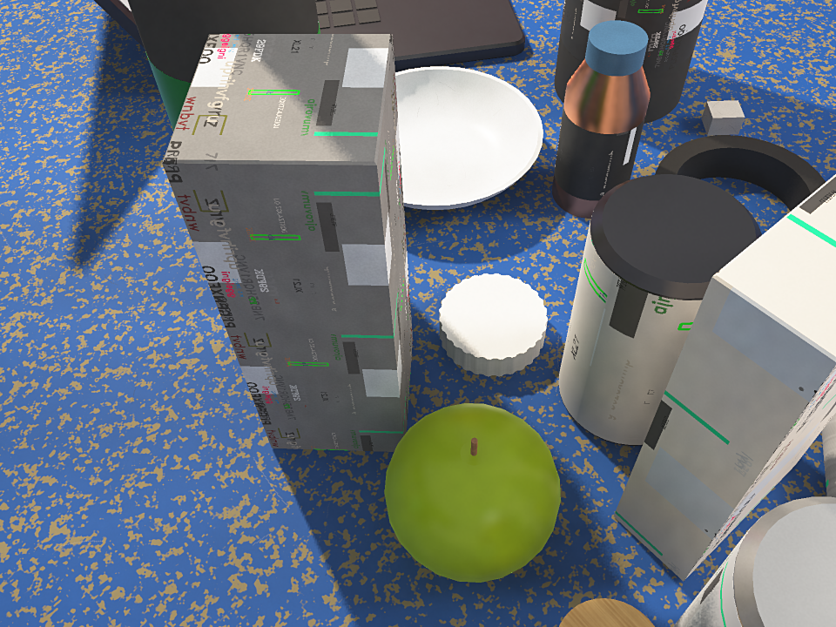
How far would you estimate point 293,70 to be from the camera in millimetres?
265

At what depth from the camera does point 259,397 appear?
0.349m

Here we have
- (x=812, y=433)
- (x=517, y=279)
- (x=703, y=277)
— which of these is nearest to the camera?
(x=703, y=277)

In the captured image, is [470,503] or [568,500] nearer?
[470,503]

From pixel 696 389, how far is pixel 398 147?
0.144 m

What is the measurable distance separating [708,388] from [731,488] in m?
0.045

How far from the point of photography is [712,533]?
0.985 ft

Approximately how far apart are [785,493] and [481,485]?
161 millimetres

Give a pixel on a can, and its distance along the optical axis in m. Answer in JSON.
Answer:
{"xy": [643, 296], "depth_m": 0.293}

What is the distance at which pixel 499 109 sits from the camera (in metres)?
0.515

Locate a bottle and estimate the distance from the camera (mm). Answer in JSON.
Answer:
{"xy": [602, 117], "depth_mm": 416}

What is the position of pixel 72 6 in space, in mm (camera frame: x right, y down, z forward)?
(-280, -249, 637)

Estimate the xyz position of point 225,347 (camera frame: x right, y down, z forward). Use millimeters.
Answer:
(-104, 18, 426)

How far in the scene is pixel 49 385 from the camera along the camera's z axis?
41.5cm

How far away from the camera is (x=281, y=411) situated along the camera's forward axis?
0.357 m

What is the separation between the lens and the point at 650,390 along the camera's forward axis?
0.338 metres

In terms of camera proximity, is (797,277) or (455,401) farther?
(455,401)

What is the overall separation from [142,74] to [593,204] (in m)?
0.346

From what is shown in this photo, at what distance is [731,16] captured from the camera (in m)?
0.599
